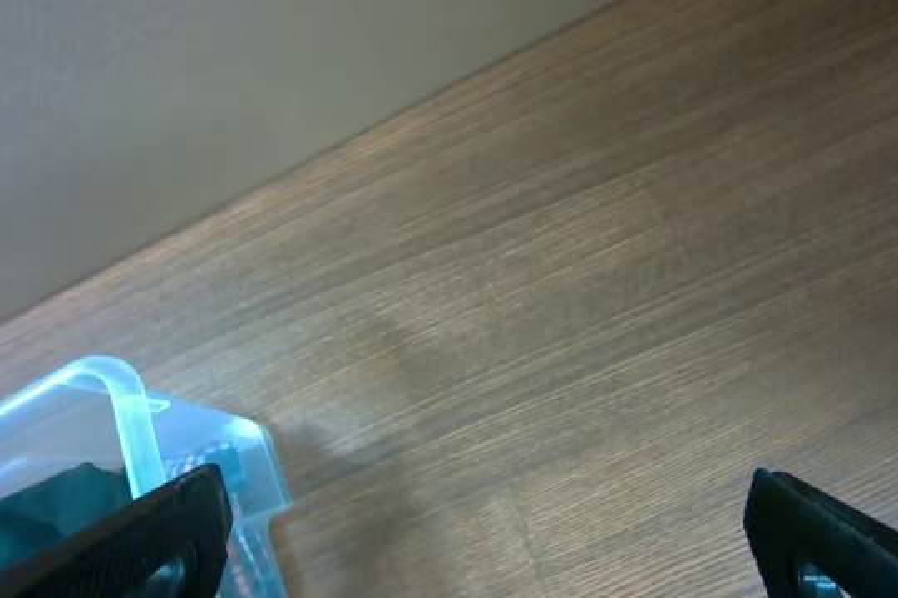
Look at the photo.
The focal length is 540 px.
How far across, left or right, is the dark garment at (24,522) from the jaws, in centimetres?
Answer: Left 25.6 centimetres
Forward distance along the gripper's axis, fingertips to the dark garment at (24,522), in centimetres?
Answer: 13.6 centimetres
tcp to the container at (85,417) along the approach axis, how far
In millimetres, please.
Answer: 151 millimetres
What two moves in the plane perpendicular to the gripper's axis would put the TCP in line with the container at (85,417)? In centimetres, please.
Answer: Left 21.5 centimetres; down 10.0 centimetres
